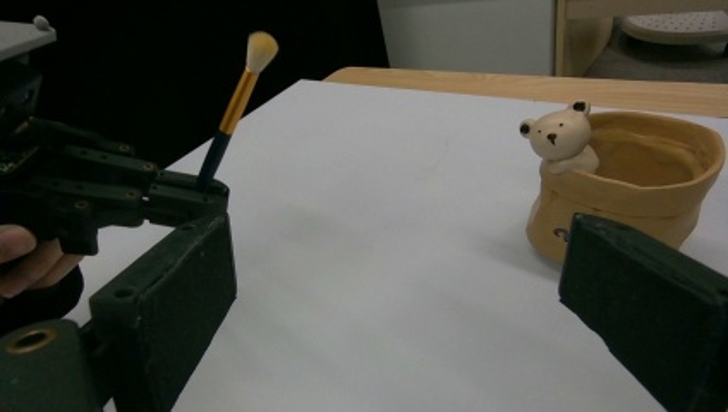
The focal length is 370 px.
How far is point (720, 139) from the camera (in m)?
0.175
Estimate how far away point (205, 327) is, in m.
0.078
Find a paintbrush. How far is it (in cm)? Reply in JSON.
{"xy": [261, 42], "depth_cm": 16.4}
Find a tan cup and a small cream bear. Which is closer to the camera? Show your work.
Tan cup: at (660, 153), depth ≈ 20.6 cm
Small cream bear: at (557, 133), depth ≈ 18.0 cm
Comparison: 18.0 < 20.6
Answer: small cream bear
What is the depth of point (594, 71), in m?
1.563
